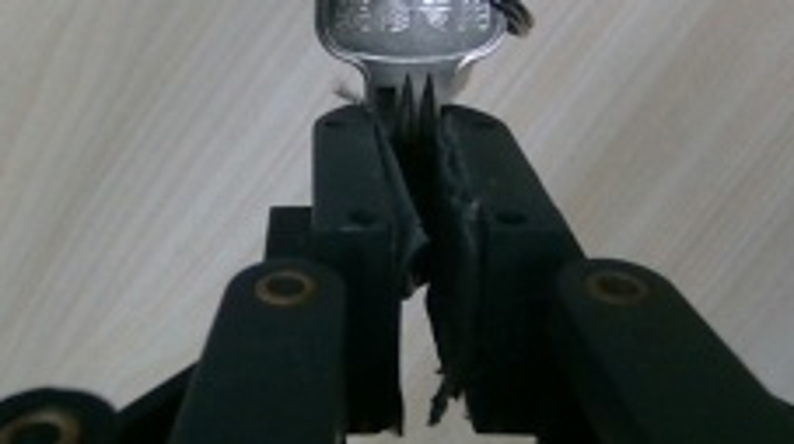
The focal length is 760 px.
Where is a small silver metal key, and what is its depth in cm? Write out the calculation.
Pixel: (410, 26)
Opposite edges: (320, 5), (491, 5)
Apparent size = 491 - 320 = 171 px
True size: about 2.6 cm
Depth = focal length * true size / apparent size = 760 * 2.6 / 171 = 11.6 cm
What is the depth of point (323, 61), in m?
0.268
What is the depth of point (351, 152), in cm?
9.8
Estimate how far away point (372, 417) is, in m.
0.079
